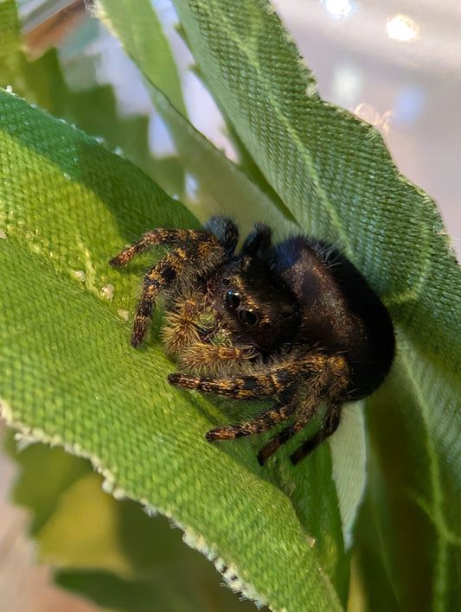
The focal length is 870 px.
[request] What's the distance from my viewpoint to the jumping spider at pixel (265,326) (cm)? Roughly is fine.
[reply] about 4 cm
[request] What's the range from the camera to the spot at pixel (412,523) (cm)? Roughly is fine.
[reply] about 4 cm
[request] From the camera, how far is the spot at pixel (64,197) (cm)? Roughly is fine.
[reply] about 3 cm
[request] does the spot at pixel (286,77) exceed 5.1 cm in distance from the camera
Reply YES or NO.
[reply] NO
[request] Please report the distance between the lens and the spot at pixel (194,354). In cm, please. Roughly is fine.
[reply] about 3 cm
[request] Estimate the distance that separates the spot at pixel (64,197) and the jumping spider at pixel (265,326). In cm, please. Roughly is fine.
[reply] about 1 cm
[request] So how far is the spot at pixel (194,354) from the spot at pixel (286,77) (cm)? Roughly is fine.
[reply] about 1 cm
